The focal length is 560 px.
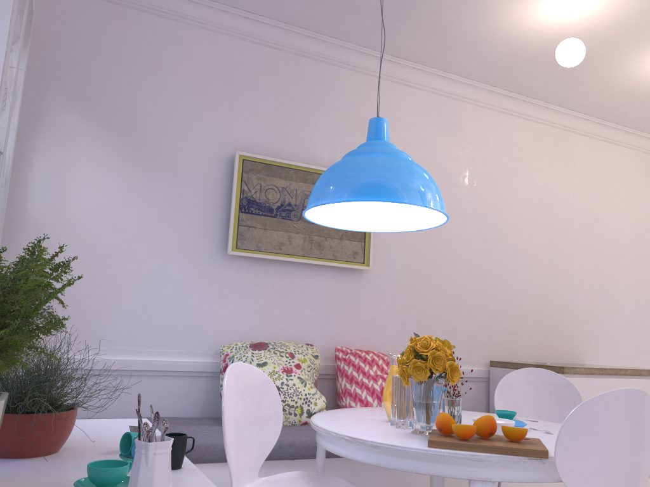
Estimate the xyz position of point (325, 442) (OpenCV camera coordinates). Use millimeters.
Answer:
(1, 709, 2005)

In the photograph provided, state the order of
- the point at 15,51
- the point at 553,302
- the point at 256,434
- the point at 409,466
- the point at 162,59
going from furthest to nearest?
1. the point at 553,302
2. the point at 162,59
3. the point at 15,51
4. the point at 256,434
5. the point at 409,466

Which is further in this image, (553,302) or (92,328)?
(553,302)

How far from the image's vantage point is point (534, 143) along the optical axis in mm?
4587

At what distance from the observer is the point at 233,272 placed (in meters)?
3.35

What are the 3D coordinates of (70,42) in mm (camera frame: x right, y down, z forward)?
(-1407, -1113, 3107)

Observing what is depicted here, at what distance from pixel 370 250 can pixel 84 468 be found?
259cm

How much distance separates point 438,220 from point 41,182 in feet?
6.81

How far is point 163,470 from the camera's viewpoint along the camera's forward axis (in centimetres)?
98

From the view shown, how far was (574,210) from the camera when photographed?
185 inches

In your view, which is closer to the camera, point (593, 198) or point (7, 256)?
point (7, 256)

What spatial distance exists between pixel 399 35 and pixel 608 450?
9.47 ft

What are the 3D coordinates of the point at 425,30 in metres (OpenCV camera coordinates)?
(0.65, -1.38, 3.63)

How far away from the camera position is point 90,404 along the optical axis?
2.92 meters

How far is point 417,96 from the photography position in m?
4.12

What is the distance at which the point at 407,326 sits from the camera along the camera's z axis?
12.6 feet

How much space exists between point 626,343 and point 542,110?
2.10m

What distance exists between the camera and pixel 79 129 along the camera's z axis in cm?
307

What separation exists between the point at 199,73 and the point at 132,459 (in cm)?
262

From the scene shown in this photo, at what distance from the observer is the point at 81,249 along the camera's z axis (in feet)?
9.83

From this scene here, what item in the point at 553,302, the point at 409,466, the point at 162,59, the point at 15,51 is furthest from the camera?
the point at 553,302

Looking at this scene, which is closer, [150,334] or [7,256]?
[7,256]

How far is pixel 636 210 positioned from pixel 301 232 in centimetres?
333
